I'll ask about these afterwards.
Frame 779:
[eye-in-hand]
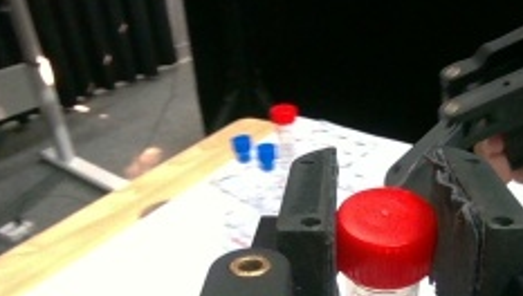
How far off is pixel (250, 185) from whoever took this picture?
In camera coordinates, pixel (250, 185) has a depth of 42.6 cm.
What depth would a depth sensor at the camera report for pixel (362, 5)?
Pixel (362, 5) sits 112.6 cm from the camera.
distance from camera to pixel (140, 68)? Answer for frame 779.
The distance from the camera to pixel (140, 68) is 267.6 cm.
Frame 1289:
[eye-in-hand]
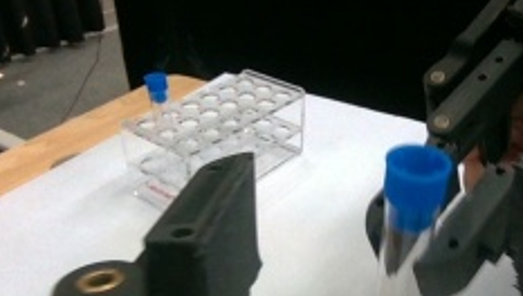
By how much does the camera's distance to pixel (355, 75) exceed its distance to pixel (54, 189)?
Depth-wise, pixel (355, 75) exceeds pixel (54, 189) by 64.8 cm.
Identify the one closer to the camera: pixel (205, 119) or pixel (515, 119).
In the comparison between pixel (205, 119) and pixel (515, 119), the closer to the camera is pixel (515, 119).
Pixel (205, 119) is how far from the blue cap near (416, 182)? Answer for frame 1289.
Measured in 3D, the distance from the blue cap near (416, 182) to pixel (205, 119) is 32.7 cm.
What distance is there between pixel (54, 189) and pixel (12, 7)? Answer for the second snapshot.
The distance of pixel (54, 189) from pixel (12, 7) is about 210.9 cm.
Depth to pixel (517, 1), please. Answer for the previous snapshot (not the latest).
Pixel (517, 1) lies at roughly 84.3 cm from the camera.
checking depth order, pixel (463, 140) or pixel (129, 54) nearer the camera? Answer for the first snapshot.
Between pixel (463, 140) and pixel (129, 54), the one closer to the camera is pixel (463, 140).
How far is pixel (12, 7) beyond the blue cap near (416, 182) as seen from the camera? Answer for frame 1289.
Relative to the camera, pixel (12, 7) is deeper than the blue cap near (416, 182) by 217.9 cm.
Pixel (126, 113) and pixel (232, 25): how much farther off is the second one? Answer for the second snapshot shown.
Pixel (232, 25) is farther from the camera than pixel (126, 113) by 71.5 cm.
